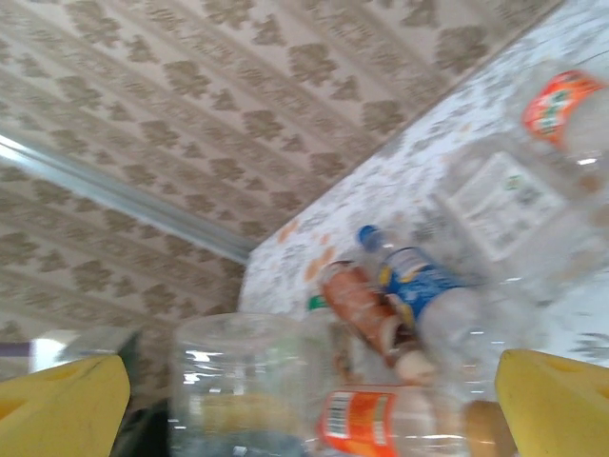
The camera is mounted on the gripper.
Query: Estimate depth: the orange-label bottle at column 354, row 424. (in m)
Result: 0.303 m.
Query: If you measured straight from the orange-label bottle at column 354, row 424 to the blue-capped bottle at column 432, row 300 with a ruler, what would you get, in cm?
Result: 12.0 cm.
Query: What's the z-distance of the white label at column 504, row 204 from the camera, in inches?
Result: 11.1 in.
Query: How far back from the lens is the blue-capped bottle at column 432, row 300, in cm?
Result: 29.2 cm.
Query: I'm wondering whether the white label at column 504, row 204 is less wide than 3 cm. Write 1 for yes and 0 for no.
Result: 0
